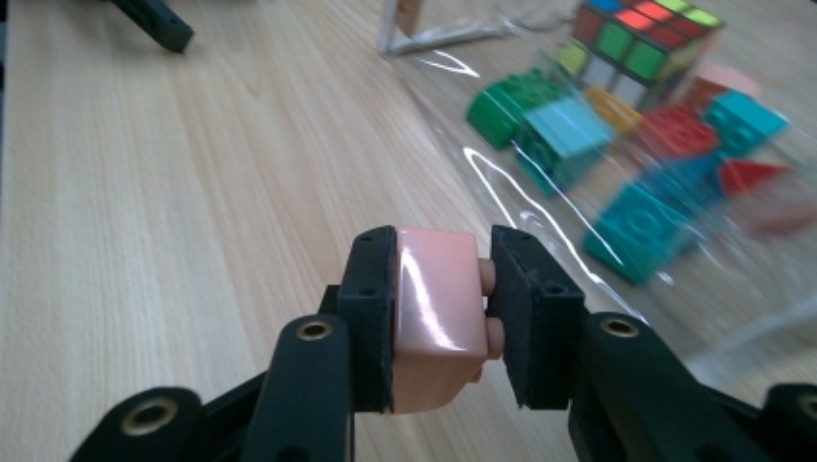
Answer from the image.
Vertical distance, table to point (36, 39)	0.0 centimetres
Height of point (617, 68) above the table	3.8 centimetres
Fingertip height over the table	6.3 centimetres
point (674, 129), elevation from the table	2.0 centimetres
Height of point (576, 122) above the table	3.4 centimetres
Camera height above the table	15.8 centimetres
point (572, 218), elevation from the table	0.0 centimetres
